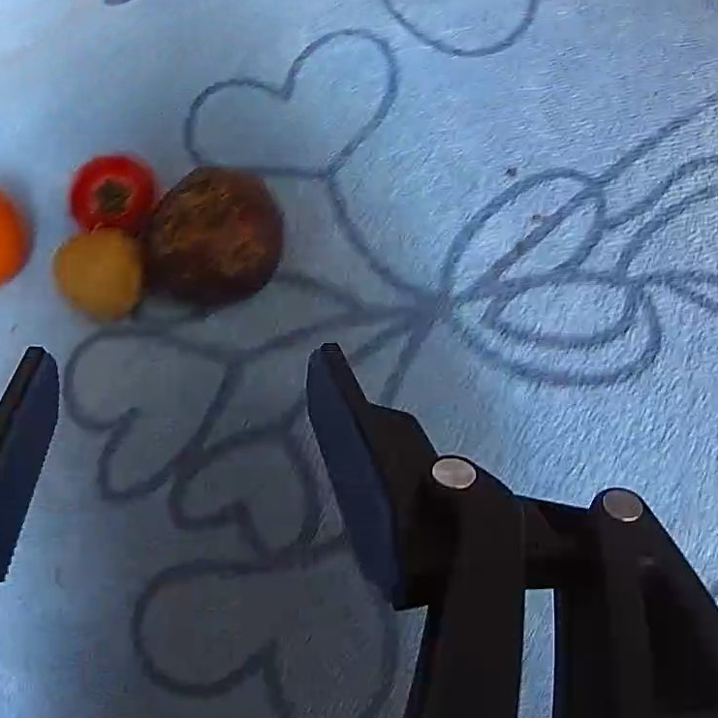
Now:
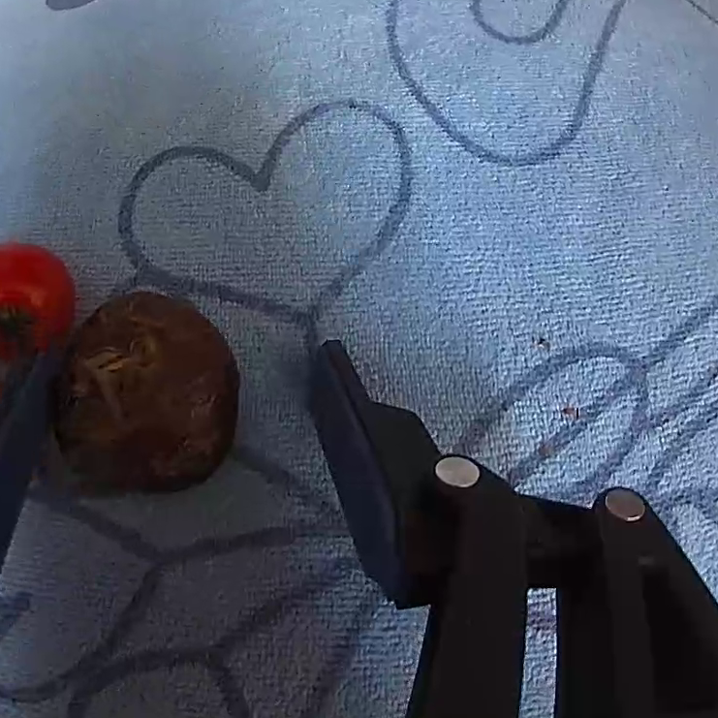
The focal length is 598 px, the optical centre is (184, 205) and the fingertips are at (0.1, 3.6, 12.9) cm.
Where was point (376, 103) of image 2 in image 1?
[367, 28]
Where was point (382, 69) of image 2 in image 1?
[370, 4]
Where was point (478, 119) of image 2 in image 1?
[447, 28]
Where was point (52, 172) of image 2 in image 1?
[128, 114]
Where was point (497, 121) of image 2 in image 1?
[463, 27]
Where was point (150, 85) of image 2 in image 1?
[195, 45]
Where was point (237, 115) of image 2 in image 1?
[264, 53]
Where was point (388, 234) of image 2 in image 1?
[382, 113]
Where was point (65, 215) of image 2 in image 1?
[141, 138]
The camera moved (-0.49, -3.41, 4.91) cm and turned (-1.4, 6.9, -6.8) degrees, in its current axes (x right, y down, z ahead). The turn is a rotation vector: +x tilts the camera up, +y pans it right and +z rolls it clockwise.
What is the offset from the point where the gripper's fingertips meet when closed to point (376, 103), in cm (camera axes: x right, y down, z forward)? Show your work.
In image 1: (367, 28)
Lens distortion: too large to triangulate
Depth ~ 16.3 cm
Right of the camera ~ 5.5 cm
Down from the camera ~ -2.9 cm
Offset = (right, down, depth) - fingertips = (5.5, -2.9, 16.3) - (0.1, 3.6, 12.9) = (5.4, -6.5, 3.4) cm
Between the fingers? no
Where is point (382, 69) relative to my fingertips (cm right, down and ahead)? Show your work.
In image 1: (370, 4)
Lens distortion: too large to triangulate
Depth ~ 17.1 cm
Right of the camera ~ 6.0 cm
Down from the camera ~ -4.1 cm
Offset = (right, down, depth) - fingertips = (6.0, -4.1, 17.1) - (0.1, 3.6, 12.9) = (5.9, -7.7, 4.2) cm
Between the fingers? no
